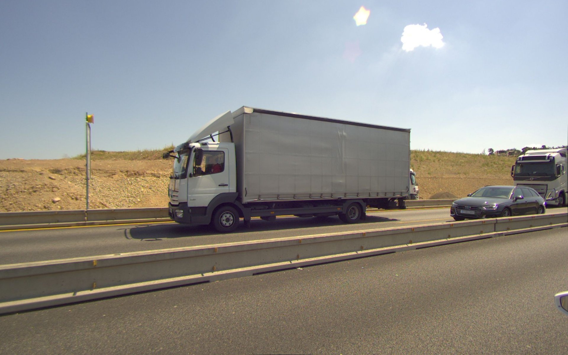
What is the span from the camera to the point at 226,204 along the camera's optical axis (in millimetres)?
8535

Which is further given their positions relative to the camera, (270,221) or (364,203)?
(364,203)

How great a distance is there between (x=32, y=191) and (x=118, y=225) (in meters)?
7.63

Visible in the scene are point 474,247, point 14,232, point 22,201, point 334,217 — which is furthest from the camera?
point 22,201

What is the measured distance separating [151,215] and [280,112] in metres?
5.79

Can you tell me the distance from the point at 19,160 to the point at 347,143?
1447 inches

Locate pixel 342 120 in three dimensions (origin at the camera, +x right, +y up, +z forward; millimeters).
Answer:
(1984, 1992, 10286)

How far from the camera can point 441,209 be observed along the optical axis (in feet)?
52.4

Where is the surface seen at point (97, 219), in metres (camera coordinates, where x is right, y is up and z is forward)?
(-6.18, -1.24, 9.53)

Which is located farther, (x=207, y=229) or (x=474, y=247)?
(x=207, y=229)

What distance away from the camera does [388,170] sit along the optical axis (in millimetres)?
11497

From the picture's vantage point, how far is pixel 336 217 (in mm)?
11623

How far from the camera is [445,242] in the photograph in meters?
7.07

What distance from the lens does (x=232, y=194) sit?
27.8 ft

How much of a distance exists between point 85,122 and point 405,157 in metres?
12.6

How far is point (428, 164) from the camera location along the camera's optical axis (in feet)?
250

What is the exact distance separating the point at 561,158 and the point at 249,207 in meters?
23.8

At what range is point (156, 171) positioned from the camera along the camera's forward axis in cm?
3657

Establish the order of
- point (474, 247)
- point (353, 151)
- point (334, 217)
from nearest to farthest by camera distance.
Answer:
point (474, 247) < point (353, 151) < point (334, 217)

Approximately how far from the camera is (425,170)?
65045 millimetres

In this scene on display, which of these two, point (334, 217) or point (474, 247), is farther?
point (334, 217)

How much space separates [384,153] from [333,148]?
2.52 metres

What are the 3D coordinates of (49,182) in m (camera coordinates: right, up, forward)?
(-11.51, -0.11, 14.15)
